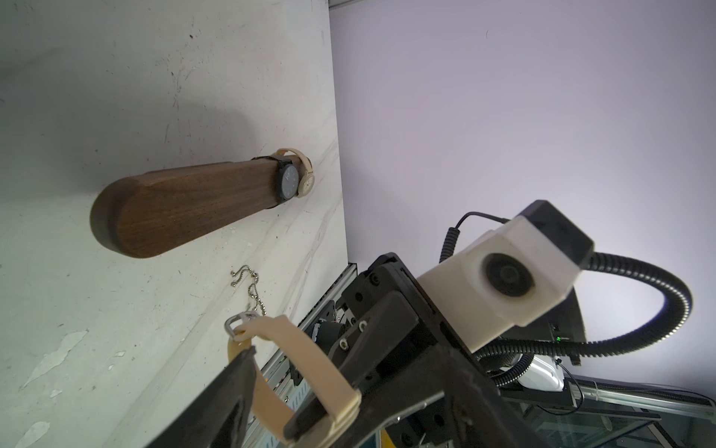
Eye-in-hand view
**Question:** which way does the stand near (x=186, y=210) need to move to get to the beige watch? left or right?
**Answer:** right

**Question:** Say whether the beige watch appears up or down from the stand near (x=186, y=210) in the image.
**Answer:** down

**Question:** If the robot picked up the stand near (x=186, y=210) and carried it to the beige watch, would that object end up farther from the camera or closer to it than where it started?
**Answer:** closer

